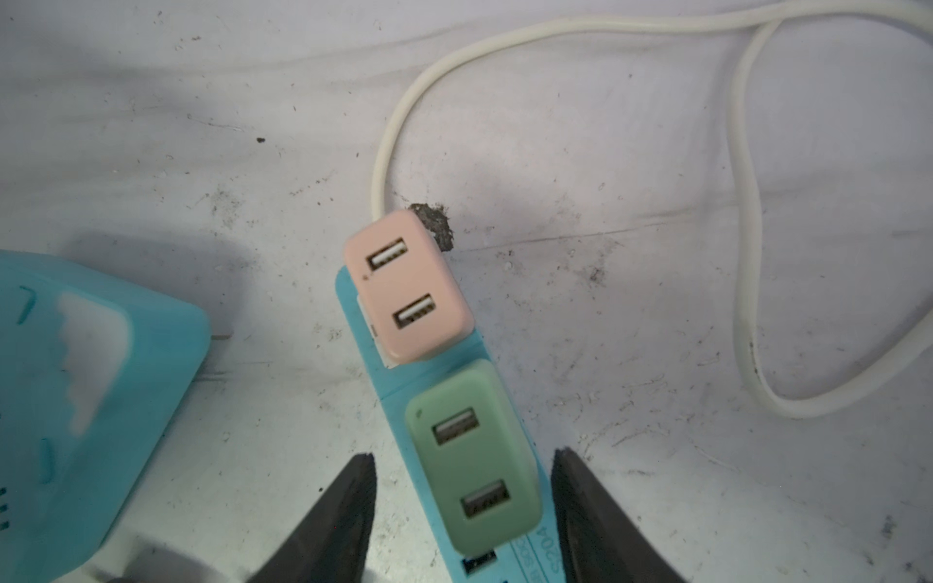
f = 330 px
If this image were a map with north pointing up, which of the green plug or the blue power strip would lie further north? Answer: the green plug
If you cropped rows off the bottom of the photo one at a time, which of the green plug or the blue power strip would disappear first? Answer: the blue power strip
